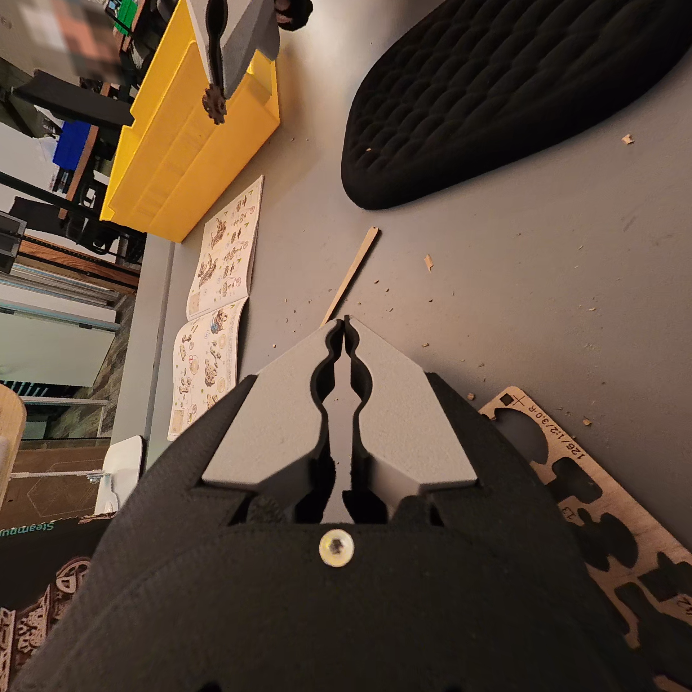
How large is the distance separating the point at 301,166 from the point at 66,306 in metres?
4.341

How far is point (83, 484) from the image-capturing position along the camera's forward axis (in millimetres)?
2034

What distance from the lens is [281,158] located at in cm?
32.4

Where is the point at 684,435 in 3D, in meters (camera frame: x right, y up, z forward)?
(0.113, -0.030, 0.097)

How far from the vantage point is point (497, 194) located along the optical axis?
15.6 cm

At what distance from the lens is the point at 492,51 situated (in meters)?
0.155

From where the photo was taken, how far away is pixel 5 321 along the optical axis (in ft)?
9.803

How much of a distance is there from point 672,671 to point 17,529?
1.362ft

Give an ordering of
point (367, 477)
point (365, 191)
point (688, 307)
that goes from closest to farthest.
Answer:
point (367, 477), point (688, 307), point (365, 191)

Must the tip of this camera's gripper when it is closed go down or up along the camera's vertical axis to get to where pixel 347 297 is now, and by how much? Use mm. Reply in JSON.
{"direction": "up", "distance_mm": 21}

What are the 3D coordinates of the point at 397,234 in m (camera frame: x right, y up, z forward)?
(0.034, 0.074, 0.194)

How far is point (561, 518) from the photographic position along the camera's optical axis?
0.058 meters

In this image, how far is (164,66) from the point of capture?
0.424 meters

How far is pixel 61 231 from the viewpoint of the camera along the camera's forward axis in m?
2.519

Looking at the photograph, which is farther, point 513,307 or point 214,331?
point 214,331

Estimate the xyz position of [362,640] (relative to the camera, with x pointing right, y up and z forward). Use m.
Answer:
(0.002, -0.041, 0.041)

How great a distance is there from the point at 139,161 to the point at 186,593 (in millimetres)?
453

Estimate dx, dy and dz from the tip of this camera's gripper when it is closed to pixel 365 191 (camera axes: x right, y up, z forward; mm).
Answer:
(14, 93, 49)

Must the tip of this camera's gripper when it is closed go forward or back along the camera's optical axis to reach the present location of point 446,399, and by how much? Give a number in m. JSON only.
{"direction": "back", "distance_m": 0.067}

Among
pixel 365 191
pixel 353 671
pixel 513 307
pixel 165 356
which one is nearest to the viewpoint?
pixel 353 671

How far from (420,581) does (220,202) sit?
477 mm

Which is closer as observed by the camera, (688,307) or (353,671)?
(353,671)

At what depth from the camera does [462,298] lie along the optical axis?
0.156m

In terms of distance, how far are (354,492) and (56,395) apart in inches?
229.18

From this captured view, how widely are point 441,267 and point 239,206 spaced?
302mm

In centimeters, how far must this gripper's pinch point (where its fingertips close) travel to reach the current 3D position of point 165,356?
37.4

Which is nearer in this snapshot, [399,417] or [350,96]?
[399,417]
